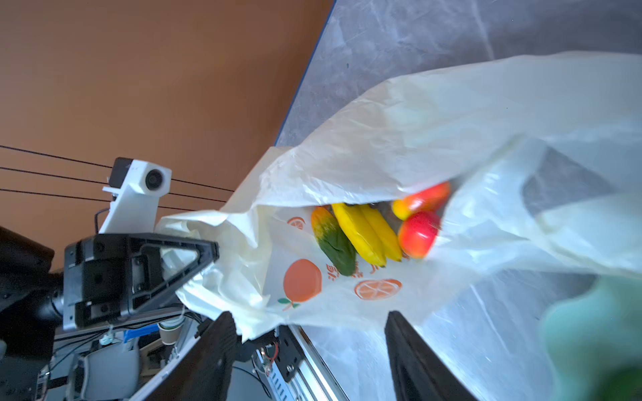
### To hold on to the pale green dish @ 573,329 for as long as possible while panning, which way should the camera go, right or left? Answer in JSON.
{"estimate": "right"}

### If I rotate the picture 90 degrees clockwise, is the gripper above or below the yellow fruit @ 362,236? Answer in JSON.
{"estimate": "above"}

